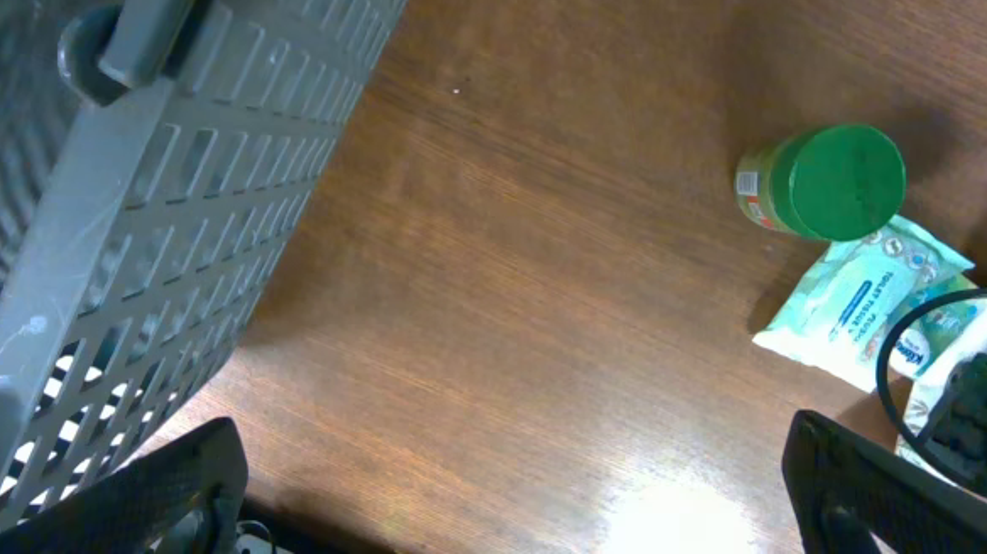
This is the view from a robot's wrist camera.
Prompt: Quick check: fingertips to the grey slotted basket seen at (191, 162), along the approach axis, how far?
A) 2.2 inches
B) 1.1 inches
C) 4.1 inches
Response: C

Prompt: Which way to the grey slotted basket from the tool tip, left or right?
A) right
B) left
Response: B

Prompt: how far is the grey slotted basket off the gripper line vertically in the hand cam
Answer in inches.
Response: Up by 0.7 inches

